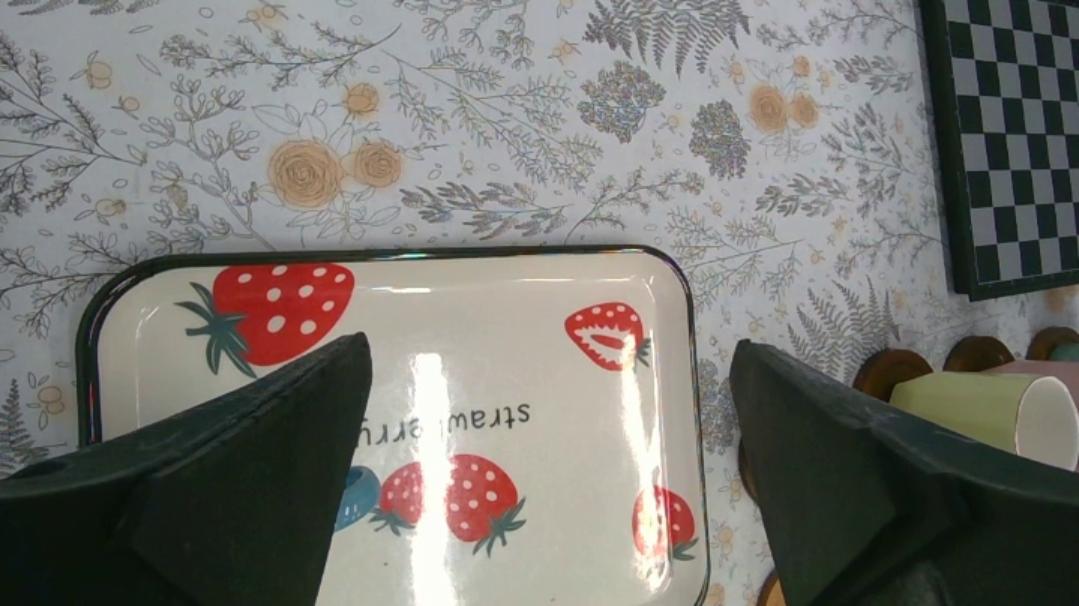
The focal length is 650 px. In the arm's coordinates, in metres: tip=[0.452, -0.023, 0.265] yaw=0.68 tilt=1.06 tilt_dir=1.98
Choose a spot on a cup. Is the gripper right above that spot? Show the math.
Cup: pixel (1013, 411)
Going straight down, the gripper lands at: (365, 357)
Gap right in the image ≈ 0.423 m
Gap up in the image ≈ -0.035 m
Image right, in the arm's axes = (cos(yaw), sin(yaw)) = (cos(0.68), sin(0.68)) = (0.778, 0.629)
Image up, in the arm's axes = (-sin(yaw), cos(yaw)) = (-0.629, 0.778)
Move = gap right * image right + gap up * image up = 0.423 * (0.778, 0.629) + (-0.035) * (-0.629, 0.778) = (0.351, 0.239) m
New position = tip + move = (0.452, -0.023) + (0.351, 0.239) = (0.803, 0.216) m
Distance to move = sqrt(0.351^2 + 0.239^2) = 0.425 m
Lined up (within 0.02 m)? 0.425 >= 0.02, so no
